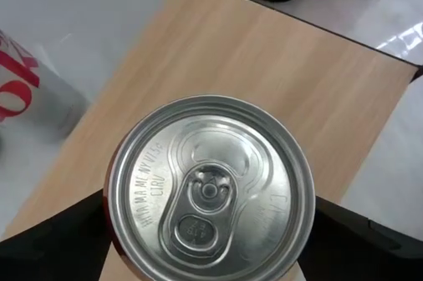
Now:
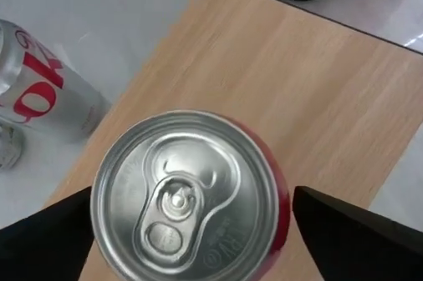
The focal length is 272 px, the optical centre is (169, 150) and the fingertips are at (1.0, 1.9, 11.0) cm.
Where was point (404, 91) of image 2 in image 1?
[372, 90]
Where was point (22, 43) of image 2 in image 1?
out of view
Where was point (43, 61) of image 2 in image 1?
[17, 59]
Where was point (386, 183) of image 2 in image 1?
[356, 178]
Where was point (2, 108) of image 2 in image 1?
out of view
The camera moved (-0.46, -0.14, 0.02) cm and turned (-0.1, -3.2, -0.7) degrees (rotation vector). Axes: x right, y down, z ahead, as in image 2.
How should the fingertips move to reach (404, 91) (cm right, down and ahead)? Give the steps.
Same point in image 1: (372, 90)
Lens distortion: small
Corrected for the turn = (372, 90) rotated by (0.1, 3.2, 0.7) degrees = (398, 89)
Shift in x = 398 - 404 = -6 px, too small to triangulate
Estimated depth ≈ 17.5 cm
Right of the camera ≈ 15.3 cm
Down from the camera ≈ -3.9 cm
From the fingertips = (right, down, depth) - fingertips = (15.3, -3.9, 17.5) - (1.0, 1.9, 11.0) = (14.3, -5.8, 6.5) cm
If I closed now, would that point be between the fingertips? no
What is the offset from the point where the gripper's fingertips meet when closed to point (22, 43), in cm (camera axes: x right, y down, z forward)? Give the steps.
Same point in image 1: out of view, so can't triangulate
Estimated depth ≈ 17.9 cm
Right of the camera = (x - centre x) × depth / focal length = (22 - 169) × 17.9 / 272 = -9.7 cm
Down from the camera = (y - centre y) × depth / focal length = (43 - 150) × 17.9 / 272 = -7.0 cm
From the fingertips = (right, down, depth) - fingertips = (-9.7, -7.0, 17.9) - (1.0, 1.9, 11.0) = (-10.7, -8.9, 6.9) cm
If I closed now, would that point be between the fingertips? no
